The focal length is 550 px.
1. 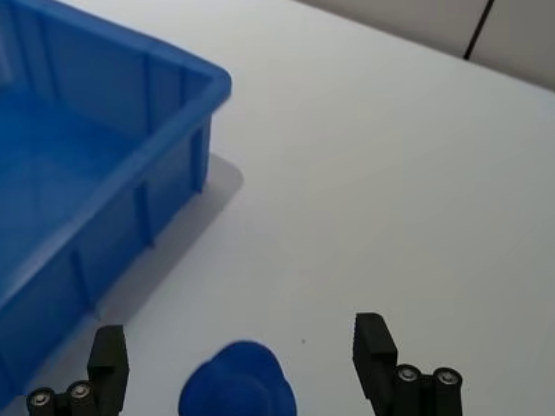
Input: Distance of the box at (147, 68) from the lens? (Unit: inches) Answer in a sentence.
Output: It's about 11.3 inches away.
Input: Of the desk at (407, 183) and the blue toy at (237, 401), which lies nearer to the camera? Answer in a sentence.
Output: That's the blue toy.
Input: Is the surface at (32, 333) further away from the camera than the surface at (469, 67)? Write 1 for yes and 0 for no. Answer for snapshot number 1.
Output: 0
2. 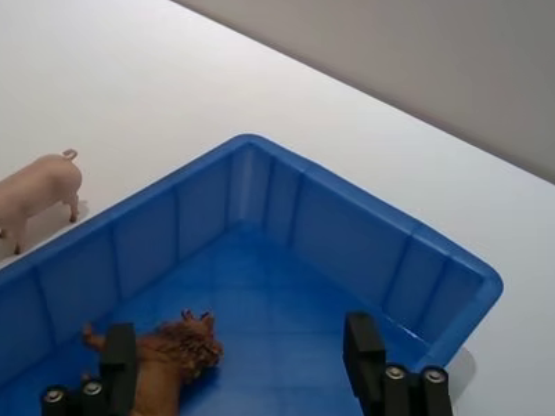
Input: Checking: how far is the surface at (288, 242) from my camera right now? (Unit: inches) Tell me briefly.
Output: Estimated at 14.6 inches.
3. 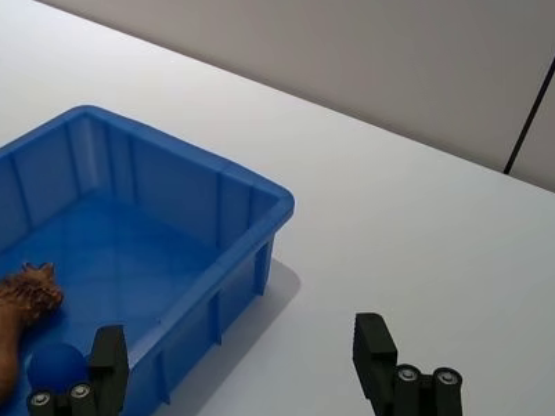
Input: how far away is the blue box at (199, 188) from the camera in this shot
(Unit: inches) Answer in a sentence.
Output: It's about 13.8 inches away.
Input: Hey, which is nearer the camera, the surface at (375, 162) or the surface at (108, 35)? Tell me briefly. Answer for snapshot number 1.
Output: The surface at (108, 35), by the look of it.
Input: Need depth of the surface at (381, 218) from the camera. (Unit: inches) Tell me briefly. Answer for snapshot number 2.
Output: Approximately 12.3 inches.
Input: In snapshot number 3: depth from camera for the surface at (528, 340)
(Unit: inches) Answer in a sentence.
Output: The camera is 13.7 inches from the surface at (528, 340).
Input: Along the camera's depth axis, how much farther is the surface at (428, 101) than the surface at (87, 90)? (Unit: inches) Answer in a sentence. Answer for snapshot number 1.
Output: It's 3.0 inches deeper.
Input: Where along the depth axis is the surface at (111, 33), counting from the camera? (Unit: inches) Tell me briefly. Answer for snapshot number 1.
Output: Somewhere near 11.4 inches.
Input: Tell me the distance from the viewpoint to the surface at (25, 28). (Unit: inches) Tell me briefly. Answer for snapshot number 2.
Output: Close to 22.6 inches.
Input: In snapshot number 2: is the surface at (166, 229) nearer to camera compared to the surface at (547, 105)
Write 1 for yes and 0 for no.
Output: 1
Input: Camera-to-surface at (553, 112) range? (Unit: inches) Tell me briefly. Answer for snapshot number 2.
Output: About 18.0 inches.
